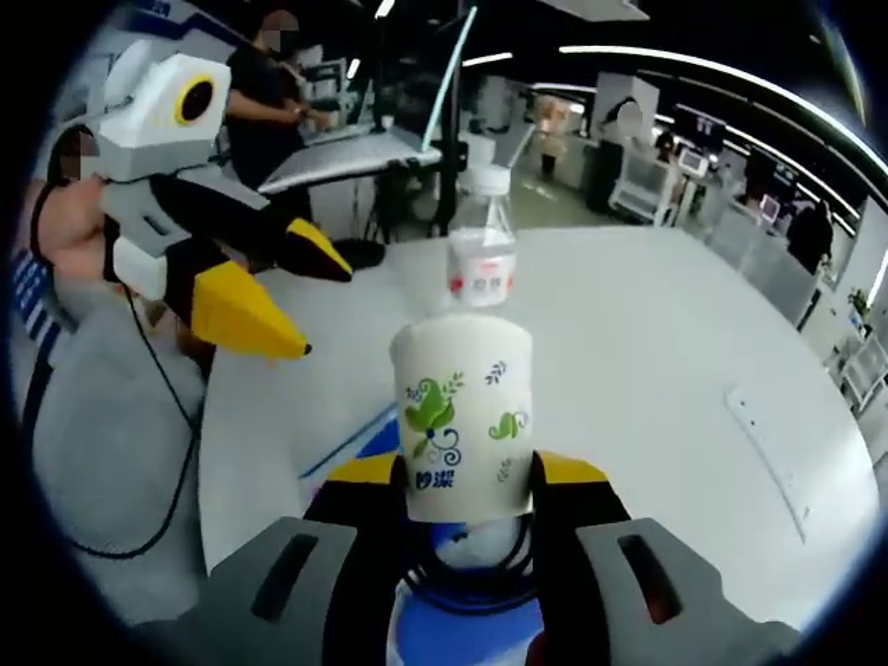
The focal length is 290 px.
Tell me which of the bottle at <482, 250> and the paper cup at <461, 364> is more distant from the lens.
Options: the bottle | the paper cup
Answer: the bottle
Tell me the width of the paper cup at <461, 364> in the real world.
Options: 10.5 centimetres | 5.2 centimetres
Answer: 5.2 centimetres
